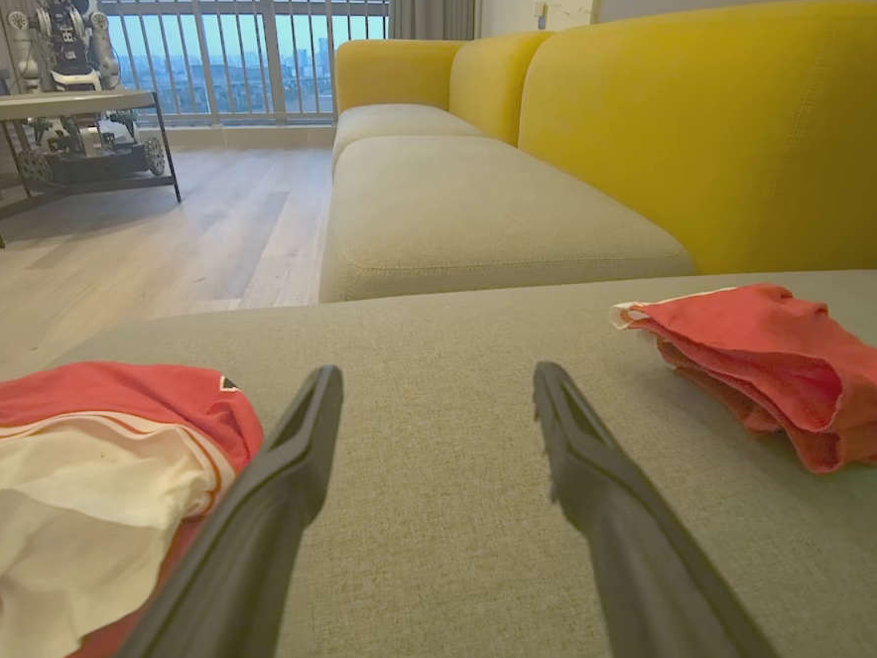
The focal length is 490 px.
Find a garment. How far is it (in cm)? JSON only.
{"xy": [859, 406], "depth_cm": 23.2}
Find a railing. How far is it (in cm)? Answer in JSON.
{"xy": [220, 34], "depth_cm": 345.4}
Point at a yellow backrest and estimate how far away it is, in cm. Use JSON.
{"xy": [758, 118], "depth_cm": 66.1}
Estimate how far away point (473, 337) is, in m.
0.401
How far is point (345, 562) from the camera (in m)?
0.226
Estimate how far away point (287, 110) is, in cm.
374.7
